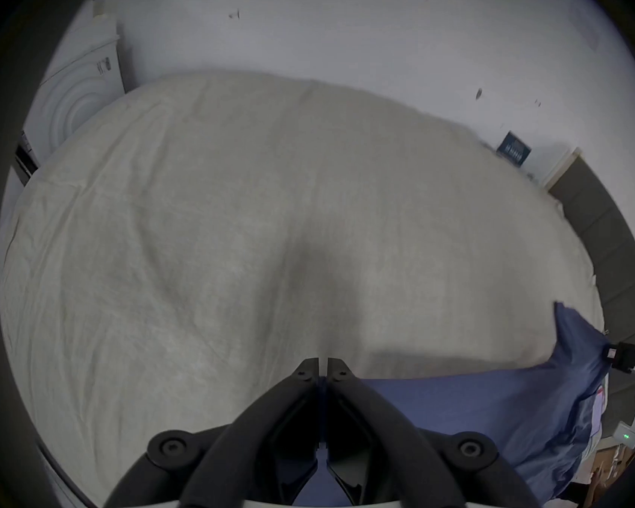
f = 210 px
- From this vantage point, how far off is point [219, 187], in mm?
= 233
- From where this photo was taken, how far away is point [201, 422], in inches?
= 4.6
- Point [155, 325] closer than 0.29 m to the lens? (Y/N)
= Y
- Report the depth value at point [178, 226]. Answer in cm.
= 19.9
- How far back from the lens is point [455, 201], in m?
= 0.305
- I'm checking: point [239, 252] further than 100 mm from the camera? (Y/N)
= Y
